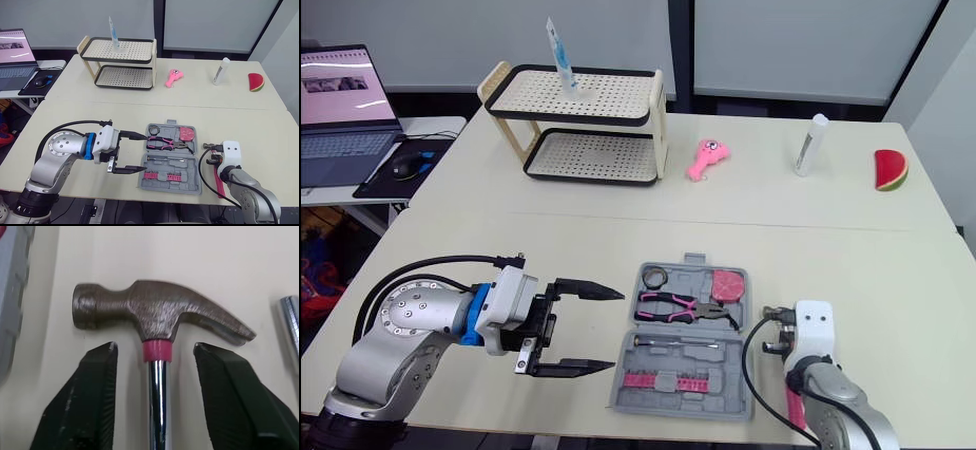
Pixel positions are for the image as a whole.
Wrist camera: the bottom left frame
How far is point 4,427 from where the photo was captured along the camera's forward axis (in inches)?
4.18

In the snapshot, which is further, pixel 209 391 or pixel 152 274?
pixel 152 274

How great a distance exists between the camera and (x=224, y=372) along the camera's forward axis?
0.08 meters

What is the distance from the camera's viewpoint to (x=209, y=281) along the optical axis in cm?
12.6

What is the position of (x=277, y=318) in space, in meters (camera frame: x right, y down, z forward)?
(0.056, -0.009, 0.120)

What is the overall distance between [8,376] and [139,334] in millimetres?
59

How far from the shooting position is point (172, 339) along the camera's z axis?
0.352ft

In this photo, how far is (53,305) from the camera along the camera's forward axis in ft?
0.40

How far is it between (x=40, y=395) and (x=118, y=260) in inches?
2.80

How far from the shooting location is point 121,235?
13.2 centimetres

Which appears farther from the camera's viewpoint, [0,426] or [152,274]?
[152,274]

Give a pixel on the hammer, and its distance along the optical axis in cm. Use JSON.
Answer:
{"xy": [157, 311], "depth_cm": 10.7}

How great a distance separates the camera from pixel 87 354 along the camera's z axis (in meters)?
0.09

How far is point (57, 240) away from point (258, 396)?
0.378ft

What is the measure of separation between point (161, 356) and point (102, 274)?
0.05 m

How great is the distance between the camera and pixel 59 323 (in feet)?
0.39

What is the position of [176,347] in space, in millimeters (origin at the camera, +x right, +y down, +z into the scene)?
(12, 4, 118)
